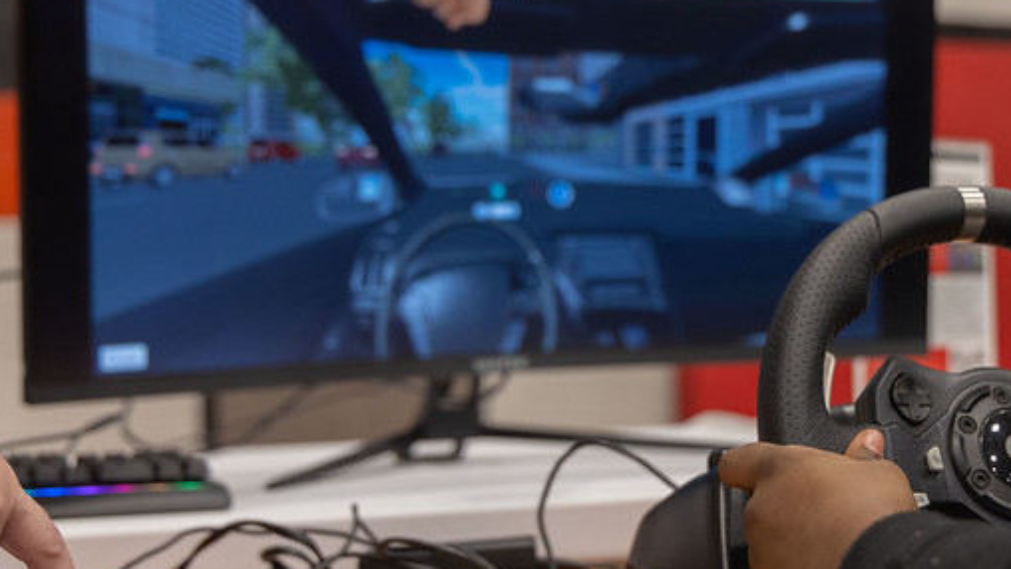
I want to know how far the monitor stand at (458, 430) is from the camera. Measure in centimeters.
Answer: 203.2
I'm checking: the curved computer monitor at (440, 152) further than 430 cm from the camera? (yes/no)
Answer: no
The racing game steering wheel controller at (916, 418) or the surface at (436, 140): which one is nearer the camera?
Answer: racing game steering wheel controller at (916, 418)
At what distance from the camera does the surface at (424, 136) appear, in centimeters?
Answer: 192.2
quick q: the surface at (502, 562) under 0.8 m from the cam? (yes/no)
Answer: no
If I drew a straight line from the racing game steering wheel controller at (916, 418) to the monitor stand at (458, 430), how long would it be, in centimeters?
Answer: 78.3
